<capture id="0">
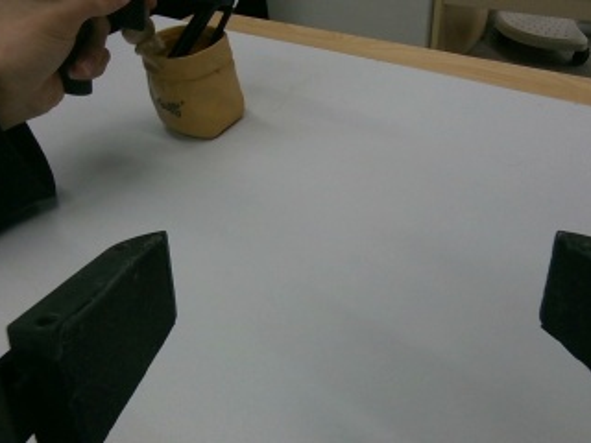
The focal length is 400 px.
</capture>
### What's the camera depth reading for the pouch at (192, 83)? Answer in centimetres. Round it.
33

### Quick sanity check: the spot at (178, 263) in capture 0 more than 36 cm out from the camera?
no

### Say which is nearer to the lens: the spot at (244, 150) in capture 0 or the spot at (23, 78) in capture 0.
spot at (23, 78) in capture 0

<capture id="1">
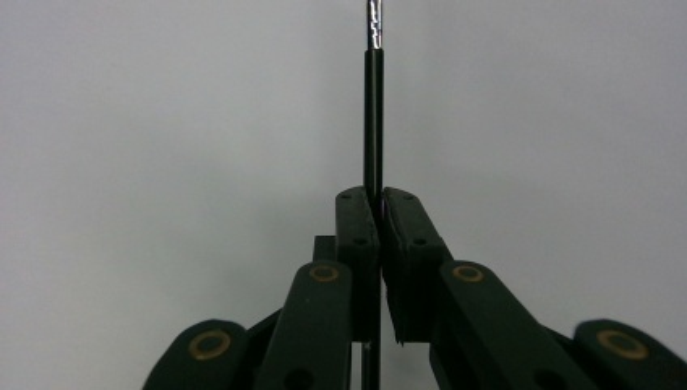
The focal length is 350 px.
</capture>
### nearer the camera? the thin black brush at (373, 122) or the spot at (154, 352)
thin black brush at (373, 122)

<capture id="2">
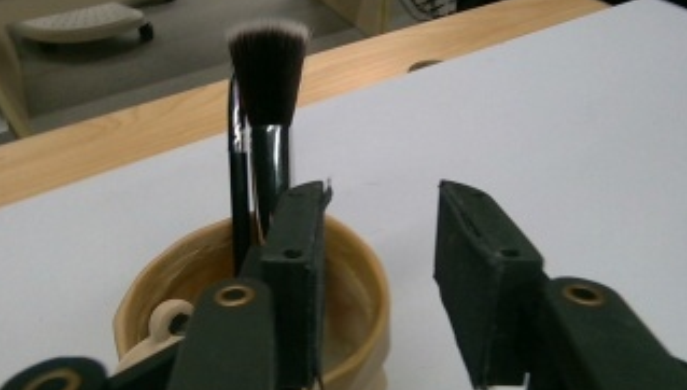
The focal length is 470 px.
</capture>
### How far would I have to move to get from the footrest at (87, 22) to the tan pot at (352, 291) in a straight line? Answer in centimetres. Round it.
173

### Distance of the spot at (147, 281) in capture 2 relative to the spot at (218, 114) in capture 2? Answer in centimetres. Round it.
24

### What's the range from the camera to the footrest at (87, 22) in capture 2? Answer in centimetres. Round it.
153

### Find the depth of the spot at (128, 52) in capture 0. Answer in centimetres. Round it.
55

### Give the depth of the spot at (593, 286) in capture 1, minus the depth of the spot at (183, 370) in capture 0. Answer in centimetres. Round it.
-9

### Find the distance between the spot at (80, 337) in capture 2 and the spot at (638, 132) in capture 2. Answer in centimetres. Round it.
35

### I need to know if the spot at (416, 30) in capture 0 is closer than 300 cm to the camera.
yes

